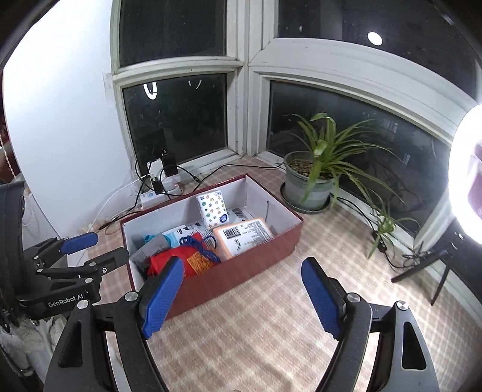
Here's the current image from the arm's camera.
(1) i need the depth for the checked cloth at column 271, row 332
[cm]
Solution: Approx. 26.3 centimeters
(2) i need the depth for the point at column 357, row 175
[cm]
Solution: Approx. 45.5 centimeters
(3) i need the depth for the box at column 256, row 265
[cm]
Solution: Approx. 31.9 centimeters
(4) i need the depth for the point at column 96, row 190
[cm]
Solution: Approx. 38.8 centimeters
(5) i need the depth for the point at column 231, row 73
[cm]
Solution: Approx. 51.0 centimeters
(6) i need the depth for the point at column 241, row 147
[cm]
Solution: Approx. 69.4 centimeters
(7) how far the checked cloth at column 271, row 332 from the box at column 256, row 265
[cm]
Solution: Approx. 12.4 centimeters
